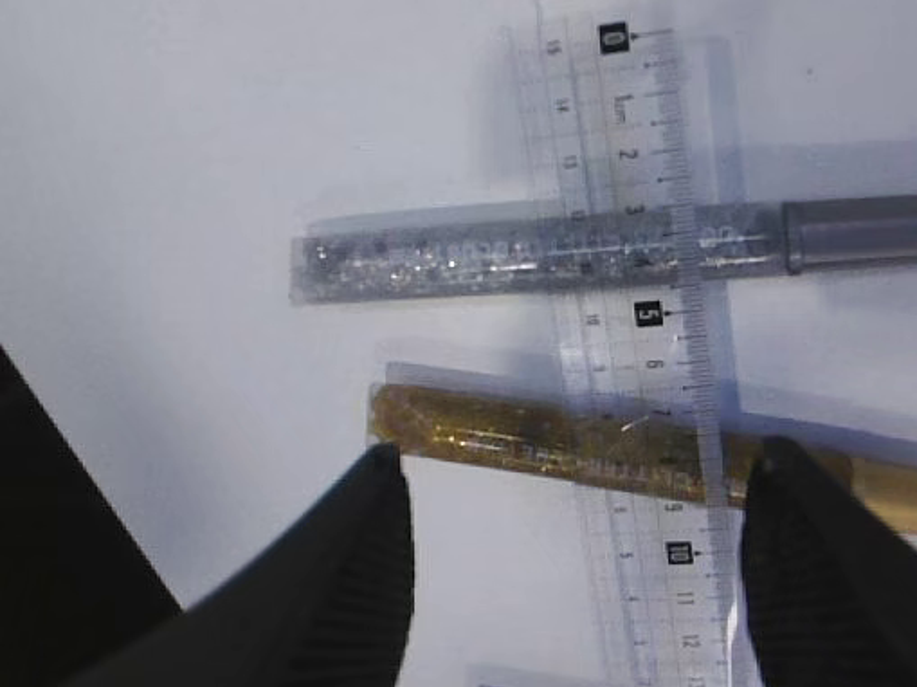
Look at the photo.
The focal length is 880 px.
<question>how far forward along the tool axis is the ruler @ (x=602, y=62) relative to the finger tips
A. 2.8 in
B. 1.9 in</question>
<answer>A</answer>
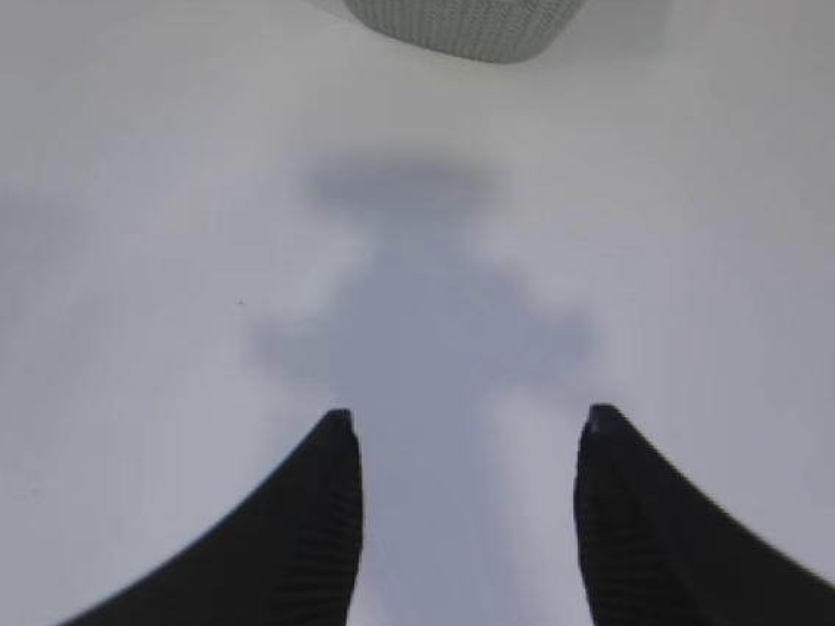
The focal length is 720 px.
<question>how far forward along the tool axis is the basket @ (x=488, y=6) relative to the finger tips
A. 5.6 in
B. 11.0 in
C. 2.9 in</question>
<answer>B</answer>
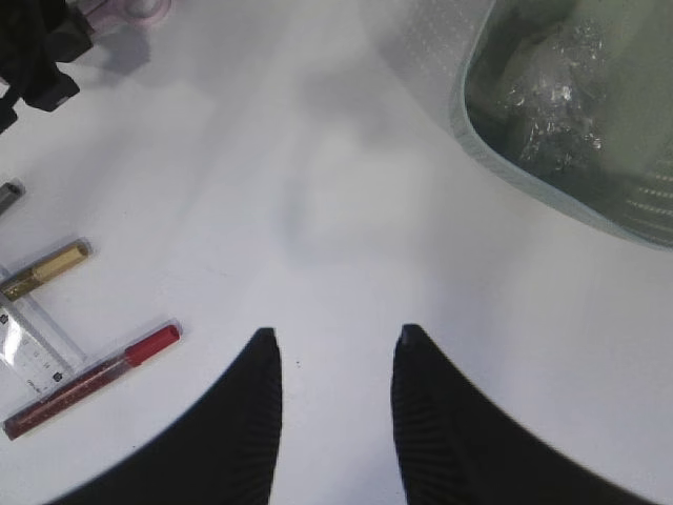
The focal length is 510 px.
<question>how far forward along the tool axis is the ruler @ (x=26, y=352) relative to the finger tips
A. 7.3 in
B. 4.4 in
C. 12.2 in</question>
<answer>A</answer>
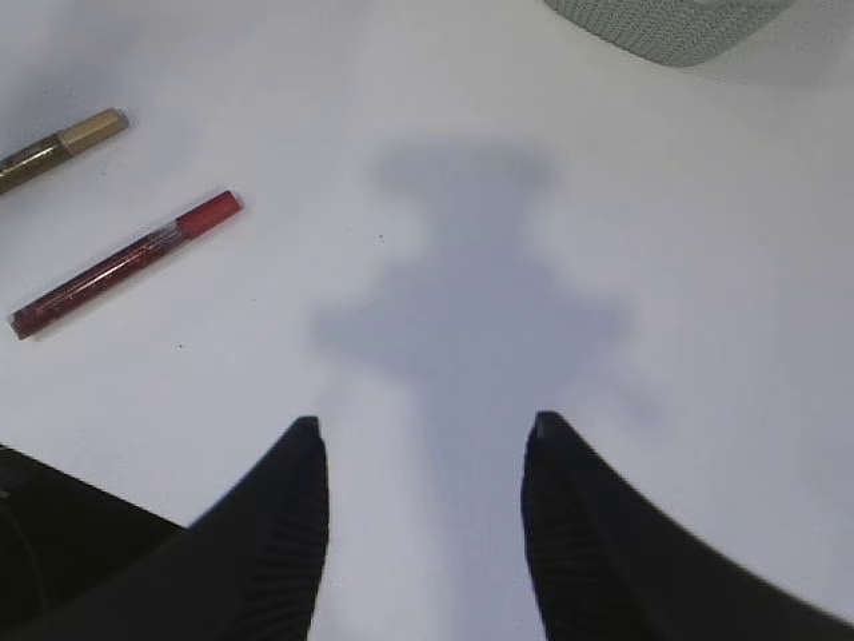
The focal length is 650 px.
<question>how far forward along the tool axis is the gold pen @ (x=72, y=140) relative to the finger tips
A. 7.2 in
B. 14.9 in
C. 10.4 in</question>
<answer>C</answer>
